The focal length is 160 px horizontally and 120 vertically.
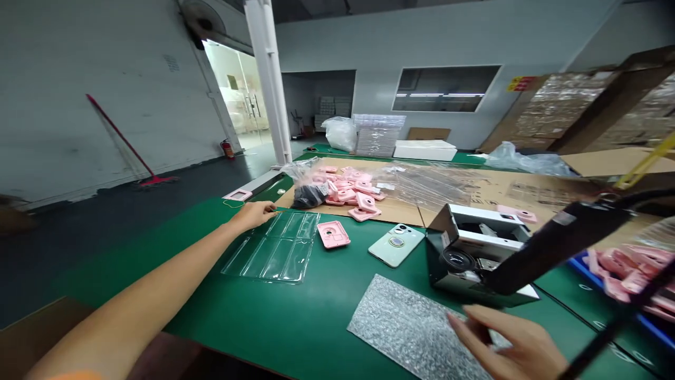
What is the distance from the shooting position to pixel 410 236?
0.45 meters

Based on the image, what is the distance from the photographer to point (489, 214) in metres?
0.35

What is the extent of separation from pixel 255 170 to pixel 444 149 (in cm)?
427.1

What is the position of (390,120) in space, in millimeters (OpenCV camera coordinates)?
(383, -617, 1061)

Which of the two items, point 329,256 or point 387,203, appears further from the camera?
point 387,203

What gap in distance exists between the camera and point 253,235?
45.5cm

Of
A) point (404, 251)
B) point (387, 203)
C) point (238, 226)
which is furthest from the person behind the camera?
point (387, 203)

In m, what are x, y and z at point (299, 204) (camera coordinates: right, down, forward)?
(-0.110, 0.054, 0.561)

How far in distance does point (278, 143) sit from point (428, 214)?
0.81 meters

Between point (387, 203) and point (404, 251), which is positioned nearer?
point (404, 251)

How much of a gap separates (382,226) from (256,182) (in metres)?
0.67

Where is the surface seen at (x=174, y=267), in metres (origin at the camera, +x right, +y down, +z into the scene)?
(-0.267, 0.168, 0.277)

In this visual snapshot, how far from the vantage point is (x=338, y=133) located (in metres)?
1.35

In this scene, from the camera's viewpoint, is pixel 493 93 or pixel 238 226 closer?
pixel 238 226

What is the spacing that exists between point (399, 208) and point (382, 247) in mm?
224

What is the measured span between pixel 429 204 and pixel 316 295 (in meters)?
0.51

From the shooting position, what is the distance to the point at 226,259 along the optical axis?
389mm

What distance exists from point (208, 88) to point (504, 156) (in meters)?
3.93

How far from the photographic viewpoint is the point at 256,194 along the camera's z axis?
0.71 metres

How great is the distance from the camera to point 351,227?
0.50m

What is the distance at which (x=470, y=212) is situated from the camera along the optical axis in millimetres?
353

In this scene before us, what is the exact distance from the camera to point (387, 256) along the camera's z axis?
39.2 cm

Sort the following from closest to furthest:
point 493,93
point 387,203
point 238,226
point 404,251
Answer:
point 238,226
point 404,251
point 387,203
point 493,93
